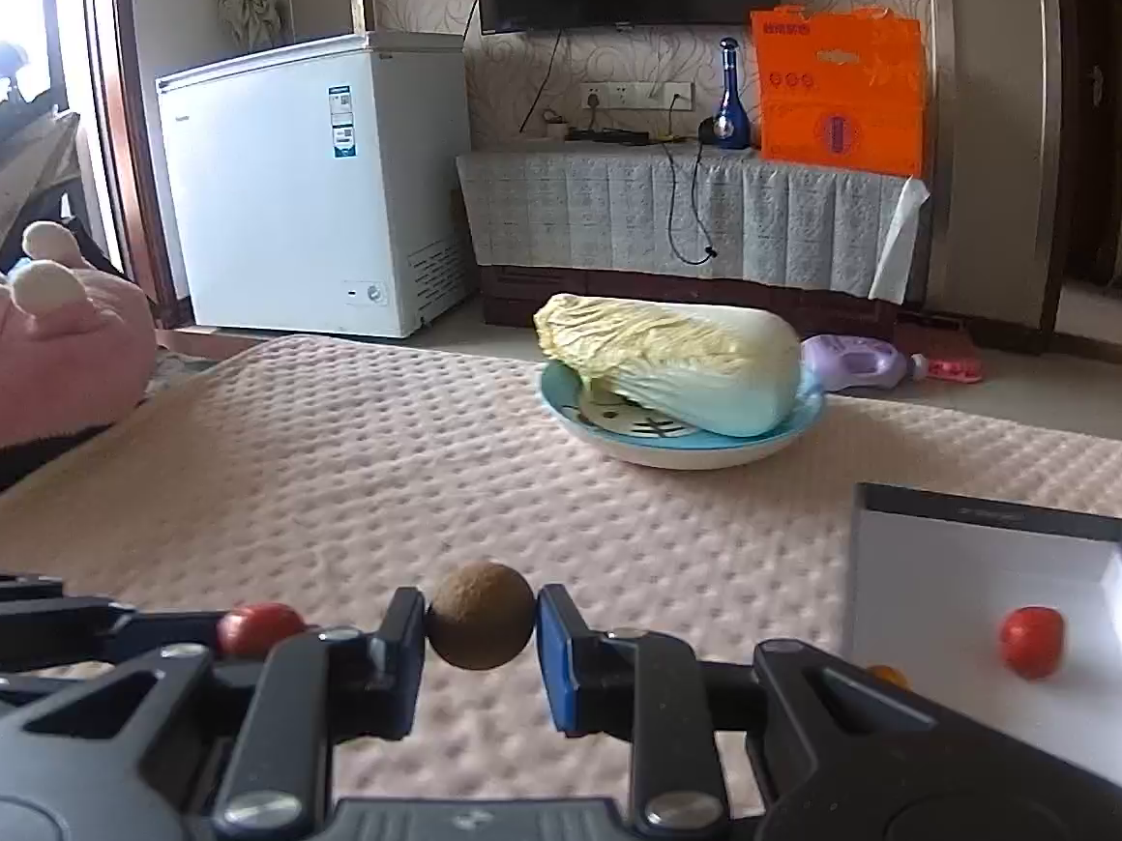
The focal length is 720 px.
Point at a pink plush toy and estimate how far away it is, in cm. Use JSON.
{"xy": [47, 350], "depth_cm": 49.3}
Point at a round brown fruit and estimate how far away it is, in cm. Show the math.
Pixel: (483, 603)
Edges: (481, 562), (481, 669)
Size in pixels = 669 - 562 = 107 px
True size: about 2.2 cm
Distance from the camera = focal length * true size / size in pixels = 720 * 2.2 / 107 = 14.8 cm
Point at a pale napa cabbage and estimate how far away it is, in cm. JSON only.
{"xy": [719, 367], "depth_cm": 43.6}
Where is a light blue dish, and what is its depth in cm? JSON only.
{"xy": [670, 450], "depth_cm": 42.4}
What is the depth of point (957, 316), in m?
1.770
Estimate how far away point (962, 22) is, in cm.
140.4
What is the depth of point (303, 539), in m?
0.414
